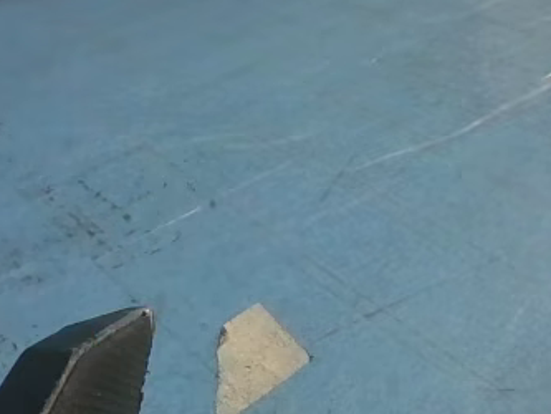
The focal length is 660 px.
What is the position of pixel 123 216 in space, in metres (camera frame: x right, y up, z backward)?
(-0.046, -0.003, -0.202)

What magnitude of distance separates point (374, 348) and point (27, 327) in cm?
8.8

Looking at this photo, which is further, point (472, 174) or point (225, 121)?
point (225, 121)

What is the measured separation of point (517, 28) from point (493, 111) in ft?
0.28

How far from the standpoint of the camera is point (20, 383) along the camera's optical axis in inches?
2.93

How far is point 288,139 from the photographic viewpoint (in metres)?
0.24

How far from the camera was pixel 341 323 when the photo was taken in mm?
165

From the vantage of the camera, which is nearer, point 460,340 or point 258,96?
point 460,340

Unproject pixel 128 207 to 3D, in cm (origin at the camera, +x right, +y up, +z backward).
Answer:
(-4.5, -0.1, -20.6)

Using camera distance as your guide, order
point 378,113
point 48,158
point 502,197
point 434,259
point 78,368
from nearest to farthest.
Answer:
point 78,368, point 434,259, point 502,197, point 48,158, point 378,113

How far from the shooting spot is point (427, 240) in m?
0.19

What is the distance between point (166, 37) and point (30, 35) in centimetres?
6.3

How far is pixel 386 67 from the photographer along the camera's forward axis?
0.28 m

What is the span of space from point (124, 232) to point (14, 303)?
38 mm

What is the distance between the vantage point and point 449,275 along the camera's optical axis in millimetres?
179

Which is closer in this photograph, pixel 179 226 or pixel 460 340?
pixel 460 340

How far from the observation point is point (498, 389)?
0.15 metres

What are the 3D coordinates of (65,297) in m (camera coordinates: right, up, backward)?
(-0.056, -0.024, -0.175)

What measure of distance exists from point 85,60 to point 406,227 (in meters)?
0.17

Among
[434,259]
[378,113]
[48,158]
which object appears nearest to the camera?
[434,259]

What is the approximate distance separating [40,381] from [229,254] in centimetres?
11.5

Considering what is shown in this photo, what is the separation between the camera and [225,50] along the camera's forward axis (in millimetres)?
296

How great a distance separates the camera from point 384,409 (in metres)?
0.14
